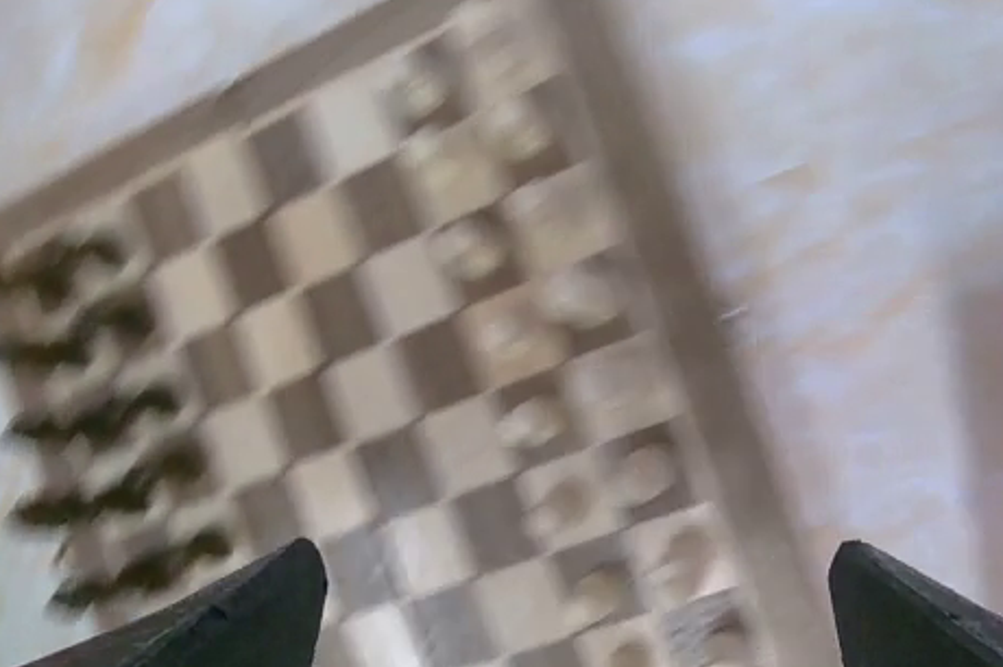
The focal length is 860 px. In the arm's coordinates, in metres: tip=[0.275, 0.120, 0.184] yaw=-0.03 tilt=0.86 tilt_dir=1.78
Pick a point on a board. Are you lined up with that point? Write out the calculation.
Board: at (378, 308)
Going straight down, the gripper lands at: (696, 487)
Offset right in the image ≈ -0.117 m
Offset up in the image ≈ 0.062 m
Image right, in the arm's axes = (cos(yaw), sin(yaw)) = (cos(-0.03), sin(-0.03)) = (1.000, -0.030)
Image up, in the arm's axes = (-sin(yaw), cos(yaw)) = (0.030, 1.000)
Move = offset right × image right + offset up × image up = -0.117 × (1.000, -0.030) + 0.062 × (0.030, 1.000) = (-0.115, 0.066) m
New position = tip + move = (0.275, 0.120) + (-0.115, 0.066) = (0.160, 0.186) m
Distance to move = √((-0.115)² + 0.066²) = 0.133 m
Lined up (within 0.02 m)? 0.133 ≥ 0.02, so no
